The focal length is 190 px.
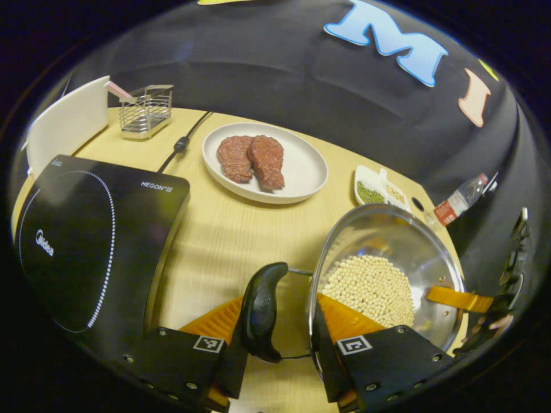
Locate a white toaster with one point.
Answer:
(68,123)

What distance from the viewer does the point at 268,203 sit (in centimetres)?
25.8

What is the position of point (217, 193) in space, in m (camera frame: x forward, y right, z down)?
(0.241, -0.079, -0.021)

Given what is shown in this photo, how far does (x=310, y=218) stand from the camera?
0.871ft

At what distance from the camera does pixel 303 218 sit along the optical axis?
260 mm

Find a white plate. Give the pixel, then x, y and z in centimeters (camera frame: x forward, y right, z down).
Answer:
(301,172), at (32.3, 4.6, -7.0)

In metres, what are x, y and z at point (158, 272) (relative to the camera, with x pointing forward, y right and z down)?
(0.115, -0.094, 0.058)

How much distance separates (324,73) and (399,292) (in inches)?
21.75

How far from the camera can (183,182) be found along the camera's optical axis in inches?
6.67

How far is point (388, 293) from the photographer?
19.0cm

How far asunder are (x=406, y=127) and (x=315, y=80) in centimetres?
32.8

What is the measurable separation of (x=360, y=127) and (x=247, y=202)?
0.446m

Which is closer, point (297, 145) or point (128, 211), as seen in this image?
point (128, 211)

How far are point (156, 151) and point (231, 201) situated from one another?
0.181 m

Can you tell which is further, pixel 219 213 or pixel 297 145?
pixel 297 145

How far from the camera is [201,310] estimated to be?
0.448ft

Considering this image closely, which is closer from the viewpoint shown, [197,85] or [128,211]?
[128,211]

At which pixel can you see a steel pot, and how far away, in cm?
[387,235], 22.5 cm

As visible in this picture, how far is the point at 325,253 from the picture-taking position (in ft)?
0.431

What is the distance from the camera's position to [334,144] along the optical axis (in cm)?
49.9

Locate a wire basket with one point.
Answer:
(146,109)

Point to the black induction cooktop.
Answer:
(88,229)
